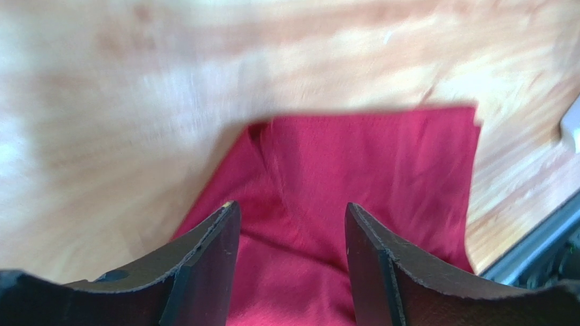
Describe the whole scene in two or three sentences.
A dark pinkish-red cloth lies folded and wrinkled on a light wooden surface. Two black gripper fingers reach in from the bottom of the view, over the cloth. Something dark and bluish is partly visible at the right edge.
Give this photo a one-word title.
Cloth
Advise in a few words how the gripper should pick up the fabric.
Pinch a raised fold gently.
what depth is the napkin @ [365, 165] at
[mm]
231
